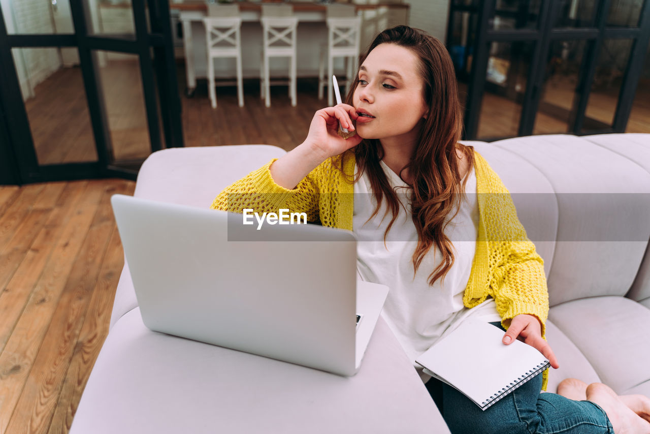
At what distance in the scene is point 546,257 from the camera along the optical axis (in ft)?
4.62

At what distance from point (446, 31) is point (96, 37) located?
4.08 metres

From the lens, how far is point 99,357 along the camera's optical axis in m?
0.84

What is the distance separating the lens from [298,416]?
27.3 inches

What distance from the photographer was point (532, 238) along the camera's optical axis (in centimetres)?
138

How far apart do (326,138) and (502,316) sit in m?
0.57

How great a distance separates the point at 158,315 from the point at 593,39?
3.56 meters

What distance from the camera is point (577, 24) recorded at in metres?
3.21

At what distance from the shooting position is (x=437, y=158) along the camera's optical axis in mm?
1113

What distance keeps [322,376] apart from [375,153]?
57 centimetres

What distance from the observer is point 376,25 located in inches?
236

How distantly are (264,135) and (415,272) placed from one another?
114 inches

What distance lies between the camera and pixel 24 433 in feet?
4.44

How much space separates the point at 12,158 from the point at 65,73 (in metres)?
0.60

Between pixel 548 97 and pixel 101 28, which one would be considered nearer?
pixel 101 28

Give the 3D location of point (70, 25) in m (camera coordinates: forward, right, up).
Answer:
(2.65, -1.42, 1.07)

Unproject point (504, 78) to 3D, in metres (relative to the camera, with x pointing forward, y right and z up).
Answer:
(3.30, 1.25, 0.96)

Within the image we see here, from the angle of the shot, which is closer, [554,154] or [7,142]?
[554,154]

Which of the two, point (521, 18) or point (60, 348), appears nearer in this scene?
point (60, 348)

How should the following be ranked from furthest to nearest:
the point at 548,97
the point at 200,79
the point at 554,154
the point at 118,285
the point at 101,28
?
the point at 200,79
the point at 548,97
the point at 101,28
the point at 554,154
the point at 118,285

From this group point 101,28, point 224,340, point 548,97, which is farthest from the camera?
point 548,97

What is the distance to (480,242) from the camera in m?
1.16

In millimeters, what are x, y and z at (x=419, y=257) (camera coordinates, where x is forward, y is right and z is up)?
(1072, 212, -91)
